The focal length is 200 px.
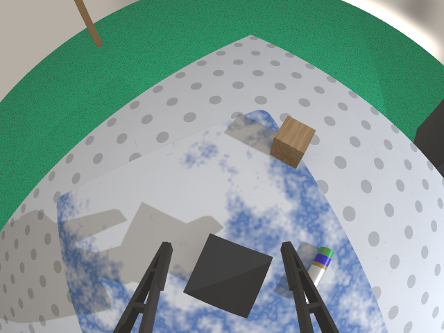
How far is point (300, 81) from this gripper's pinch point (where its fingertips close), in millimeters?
240

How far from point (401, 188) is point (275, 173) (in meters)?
0.163

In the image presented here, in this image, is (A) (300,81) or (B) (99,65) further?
(B) (99,65)

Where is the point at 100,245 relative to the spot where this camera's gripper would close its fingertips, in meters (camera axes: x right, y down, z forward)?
(-0.129, 0.026, 0.039)

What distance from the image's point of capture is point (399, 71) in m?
1.394

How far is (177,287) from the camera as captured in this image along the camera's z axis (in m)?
0.150

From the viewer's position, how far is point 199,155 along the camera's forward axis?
208 millimetres

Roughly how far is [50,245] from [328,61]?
6.525 ft

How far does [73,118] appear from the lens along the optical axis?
4.413 ft

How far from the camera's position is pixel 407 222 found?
152 millimetres

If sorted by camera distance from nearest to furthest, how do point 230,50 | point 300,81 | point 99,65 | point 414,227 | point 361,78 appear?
point 414,227, point 300,81, point 230,50, point 361,78, point 99,65

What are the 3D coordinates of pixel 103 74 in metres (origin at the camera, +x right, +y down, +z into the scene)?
(-1.158, -0.900, 1.581)

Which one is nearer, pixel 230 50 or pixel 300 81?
pixel 300 81

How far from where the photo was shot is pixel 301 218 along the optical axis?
0.170 metres

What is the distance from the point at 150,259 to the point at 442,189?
384 millimetres

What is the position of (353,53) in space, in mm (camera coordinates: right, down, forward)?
(1323, -1141, 1499)

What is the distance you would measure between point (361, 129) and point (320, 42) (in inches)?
78.43

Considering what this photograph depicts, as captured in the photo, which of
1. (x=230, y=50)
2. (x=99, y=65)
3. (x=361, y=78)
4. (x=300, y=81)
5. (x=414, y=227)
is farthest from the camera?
(x=99, y=65)

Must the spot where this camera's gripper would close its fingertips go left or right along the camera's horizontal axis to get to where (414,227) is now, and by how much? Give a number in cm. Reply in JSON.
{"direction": "right", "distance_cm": 21.8}

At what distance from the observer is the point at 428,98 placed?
1.220m

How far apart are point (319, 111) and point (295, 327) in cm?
23.8

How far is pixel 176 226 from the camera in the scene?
0.579 feet

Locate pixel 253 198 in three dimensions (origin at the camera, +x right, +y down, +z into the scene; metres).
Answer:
(0.029, 0.029, 0.183)

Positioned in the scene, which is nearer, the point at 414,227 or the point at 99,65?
the point at 414,227

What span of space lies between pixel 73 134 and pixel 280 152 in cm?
163.7

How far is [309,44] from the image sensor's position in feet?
5.118

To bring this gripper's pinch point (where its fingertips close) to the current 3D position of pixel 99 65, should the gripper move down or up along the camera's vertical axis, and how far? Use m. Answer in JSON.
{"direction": "up", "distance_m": 1.145}
